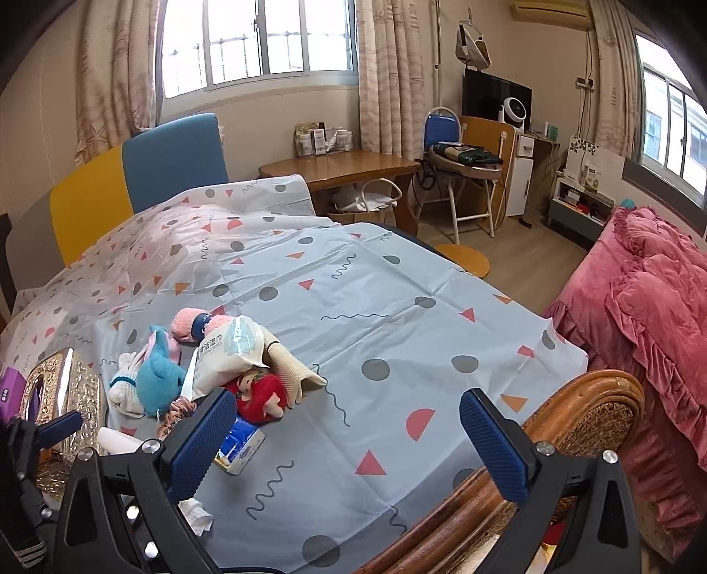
Input: How far into the scene is the point at column 358, row 243, counting from the camera? Answer in a sentence.
Output: The picture puts the point at column 358, row 243 at a depth of 50.0 centimetres.
Input: how far the point at column 359, row 151 from the point at column 358, row 243
Answer in a sentence.
Output: As the crow flies, the point at column 359, row 151 to the point at column 358, row 243 is 100.0 centimetres.
Input: In terms of distance to the camera, which is greater: the point at column 286, row 457 or the point at column 350, row 388? Answer in a sentence.
Output: For the point at column 286, row 457 versus the point at column 350, row 388, the deeper object is the point at column 350, row 388.
Input: Determine whether the point at column 151, row 168 is positioned farther from the camera than the point at column 419, row 266. Yes or no?
Output: yes
Input: how about the point at column 238, row 160, is it farther than 210 centimetres from the camera
Yes or no?
Output: no
Input: is the point at column 359, row 151 further away than 65 centimetres from cam
Yes or no?
Output: yes
